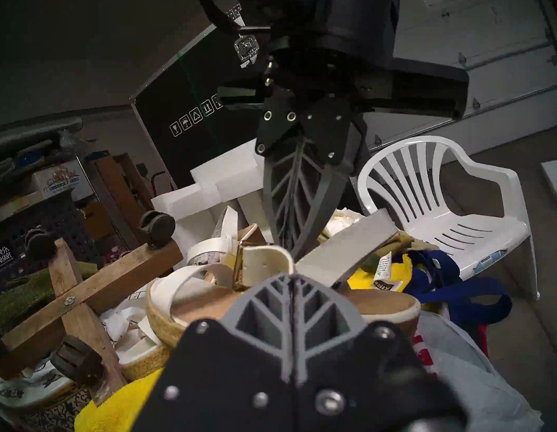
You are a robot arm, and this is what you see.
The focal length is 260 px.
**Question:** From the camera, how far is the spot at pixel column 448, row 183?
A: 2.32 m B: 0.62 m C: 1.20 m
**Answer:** A: 2.32 m

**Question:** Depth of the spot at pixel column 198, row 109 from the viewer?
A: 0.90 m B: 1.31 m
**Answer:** B: 1.31 m

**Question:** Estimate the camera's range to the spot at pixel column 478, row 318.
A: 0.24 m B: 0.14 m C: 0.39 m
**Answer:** A: 0.24 m

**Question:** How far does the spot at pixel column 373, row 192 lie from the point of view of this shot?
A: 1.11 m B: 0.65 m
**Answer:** A: 1.11 m

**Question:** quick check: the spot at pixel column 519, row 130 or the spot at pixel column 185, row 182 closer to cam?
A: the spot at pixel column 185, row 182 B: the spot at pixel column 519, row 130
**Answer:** A: the spot at pixel column 185, row 182

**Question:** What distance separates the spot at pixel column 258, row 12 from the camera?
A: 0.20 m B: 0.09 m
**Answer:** B: 0.09 m

